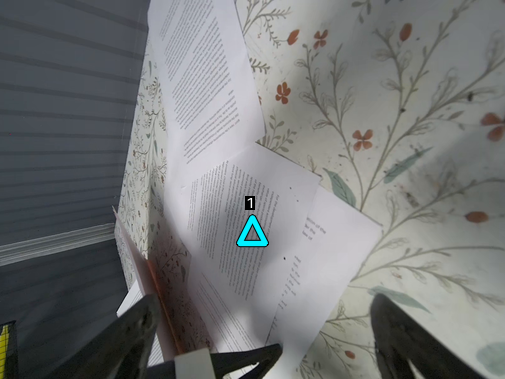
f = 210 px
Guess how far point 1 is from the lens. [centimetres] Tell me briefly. It's roughly 23.3 centimeters from the lens.
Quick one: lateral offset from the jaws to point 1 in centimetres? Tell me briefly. Looks like 1.2 centimeters to the left.
